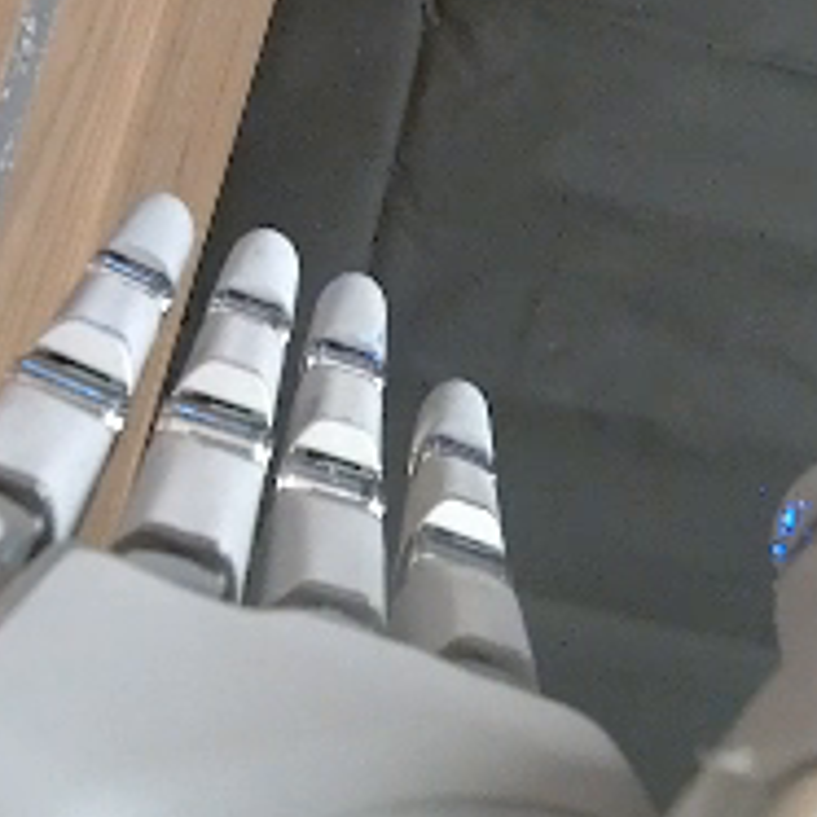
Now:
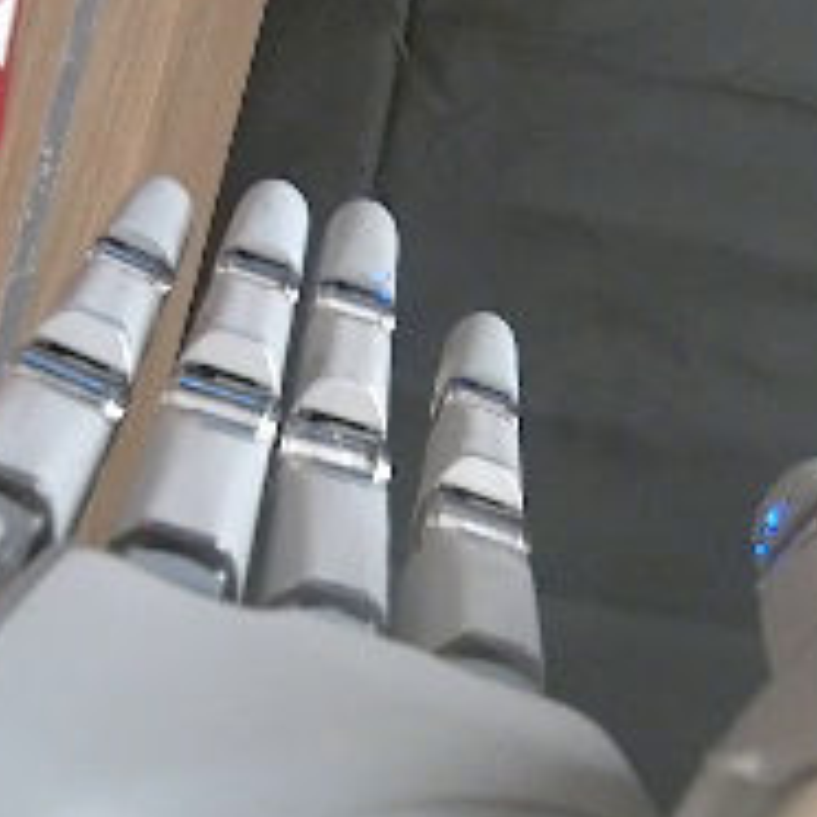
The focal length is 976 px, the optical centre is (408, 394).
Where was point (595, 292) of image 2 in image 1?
[628, 278]
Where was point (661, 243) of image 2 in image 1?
[700, 229]
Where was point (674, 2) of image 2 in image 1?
out of view
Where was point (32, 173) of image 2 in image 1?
[10, 46]
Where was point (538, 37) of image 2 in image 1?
[573, 6]
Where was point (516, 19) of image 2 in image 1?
out of view
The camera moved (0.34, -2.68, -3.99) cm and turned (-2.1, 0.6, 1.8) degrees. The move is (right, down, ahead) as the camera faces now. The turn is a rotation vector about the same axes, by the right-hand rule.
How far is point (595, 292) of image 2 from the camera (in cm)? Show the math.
Match in image 1: (628, 278)
Lens distortion: small, but non-square pixels can throw off triangulation
Depth by eye ≈ 57.1 cm
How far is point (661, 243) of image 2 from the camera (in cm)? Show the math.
Match in image 1: (700, 229)
Lens distortion: small, but non-square pixels can throw off triangulation
Depth by eye ≈ 57.3 cm
